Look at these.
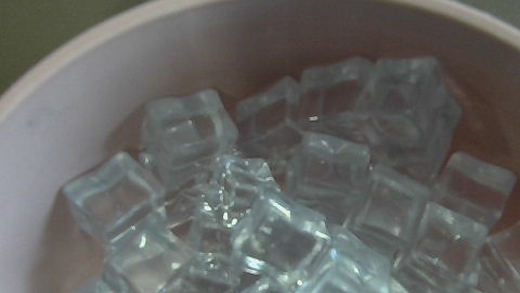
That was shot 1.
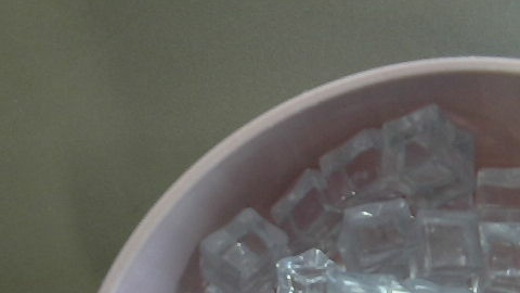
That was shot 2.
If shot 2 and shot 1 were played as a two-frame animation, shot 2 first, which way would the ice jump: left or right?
left
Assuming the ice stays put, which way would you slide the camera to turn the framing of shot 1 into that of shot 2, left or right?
left
